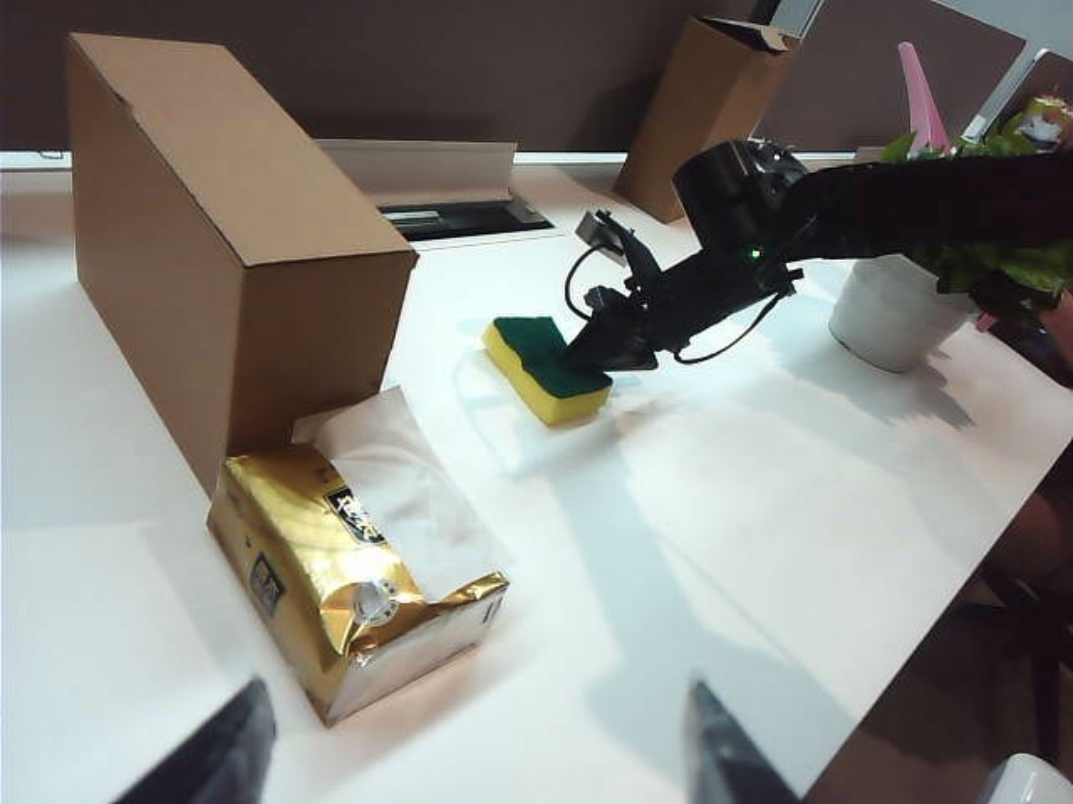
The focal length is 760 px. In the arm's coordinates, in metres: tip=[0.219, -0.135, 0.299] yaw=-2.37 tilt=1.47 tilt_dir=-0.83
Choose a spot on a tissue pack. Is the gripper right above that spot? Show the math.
Tissue pack: at (354, 575)
Where the gripper would land: below the image
Error right in the image: about -0.029 m
Error up in the image: about 0.195 m
Image right, in the arm's axes = (cos(yaw), sin(yaw)) = (cos(-2.37), sin(-2.37)) = (-0.717, -0.697)
Image up, in the arm's axes = (-sin(yaw), cos(yaw)) = (0.697, -0.717)
Move = error right * image right + error up * image up = -0.029 * (-0.717, -0.697) + 0.195 * (0.697, -0.717) = (0.157, -0.120) m
Target = tip + move = (0.219, -0.135) + (0.157, -0.120) = (0.376, -0.255) m
Distance to move = sqrt(0.157^2 + (-0.120)^2) = 0.198 m
Lined up (within 0.02 m)? 0.198 >= 0.02, so no
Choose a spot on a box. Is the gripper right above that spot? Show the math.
Box: at (220, 252)
Where the gripper would land: below the image
Error right in the image: about -0.122 m
Error up in the image: about 0.268 m
Image right, in the arm's axes = (cos(yaw), sin(yaw)) = (cos(-2.37), sin(-2.37)) = (-0.717, -0.697)
Image up, in the arm's axes = (-sin(yaw), cos(yaw)) = (0.697, -0.717)
Move = error right * image right + error up * image up = -0.122 * (-0.717, -0.697) + 0.268 * (0.697, -0.717) = (0.274, -0.107) m
Target = tip + move = (0.219, -0.135) + (0.274, -0.107) = (0.493, -0.242) m
Distance to move = sqrt(0.274^2 + (-0.107)^2) = 0.294 m
Lined up (within 0.02 m)? 0.294 >= 0.02, so no
